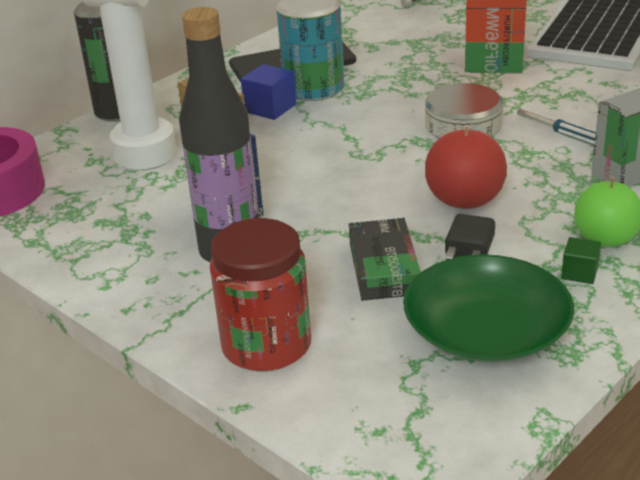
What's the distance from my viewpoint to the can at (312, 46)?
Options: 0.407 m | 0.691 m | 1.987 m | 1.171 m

1.171 m

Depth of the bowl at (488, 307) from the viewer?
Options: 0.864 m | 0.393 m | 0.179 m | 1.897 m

0.864 m

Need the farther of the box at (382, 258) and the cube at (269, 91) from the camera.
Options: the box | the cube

the cube

